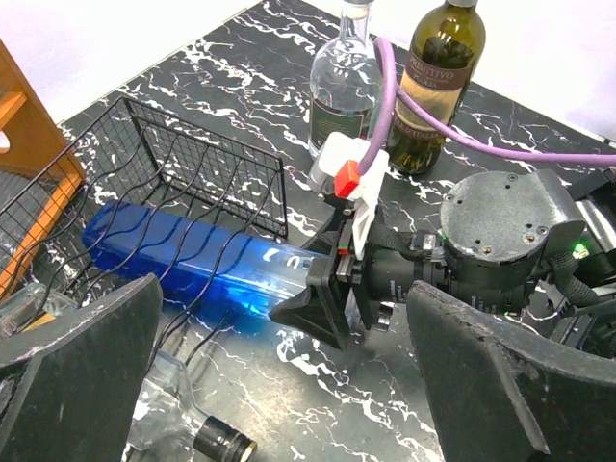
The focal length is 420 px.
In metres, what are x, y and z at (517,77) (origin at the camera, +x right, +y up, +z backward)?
(0.338, 0.248, -0.688)

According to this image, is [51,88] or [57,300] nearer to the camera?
[57,300]

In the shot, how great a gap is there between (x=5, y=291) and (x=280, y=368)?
0.32 meters

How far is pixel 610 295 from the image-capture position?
0.27m

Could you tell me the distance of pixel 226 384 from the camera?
1.387ft

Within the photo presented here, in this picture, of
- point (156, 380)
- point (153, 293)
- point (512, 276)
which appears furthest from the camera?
point (156, 380)

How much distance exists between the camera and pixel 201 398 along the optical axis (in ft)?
1.36

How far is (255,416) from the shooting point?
0.41 metres

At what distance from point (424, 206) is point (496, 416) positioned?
1.590ft

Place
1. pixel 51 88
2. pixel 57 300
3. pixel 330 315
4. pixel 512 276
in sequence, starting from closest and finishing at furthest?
1. pixel 512 276
2. pixel 330 315
3. pixel 57 300
4. pixel 51 88

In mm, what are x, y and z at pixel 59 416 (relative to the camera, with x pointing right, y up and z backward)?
(-52, -39, -83)

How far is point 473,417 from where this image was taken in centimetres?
9.7

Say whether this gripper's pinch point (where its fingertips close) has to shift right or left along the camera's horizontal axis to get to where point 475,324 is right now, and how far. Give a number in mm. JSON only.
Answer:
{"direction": "right", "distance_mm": 49}

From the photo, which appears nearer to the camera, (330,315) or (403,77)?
(330,315)

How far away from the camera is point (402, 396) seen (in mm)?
423

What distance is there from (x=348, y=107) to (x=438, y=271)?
0.25 metres

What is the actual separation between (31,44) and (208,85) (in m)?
0.25

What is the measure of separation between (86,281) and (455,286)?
413 mm

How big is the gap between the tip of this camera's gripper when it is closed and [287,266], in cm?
24.6

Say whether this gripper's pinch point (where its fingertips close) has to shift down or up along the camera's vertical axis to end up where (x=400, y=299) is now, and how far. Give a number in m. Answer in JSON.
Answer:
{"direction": "down", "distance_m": 0.033}

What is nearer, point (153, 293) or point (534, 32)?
point (153, 293)

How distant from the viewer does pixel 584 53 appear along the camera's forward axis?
0.60 meters

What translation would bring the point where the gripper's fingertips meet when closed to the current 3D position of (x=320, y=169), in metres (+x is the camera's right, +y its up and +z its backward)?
(0.018, 0.058, -0.120)

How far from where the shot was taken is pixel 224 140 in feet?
1.99

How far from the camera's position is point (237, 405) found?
1.352 feet

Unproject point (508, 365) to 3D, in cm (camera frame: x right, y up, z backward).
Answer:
(3.9, -2.6, -8.2)

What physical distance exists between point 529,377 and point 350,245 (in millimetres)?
227
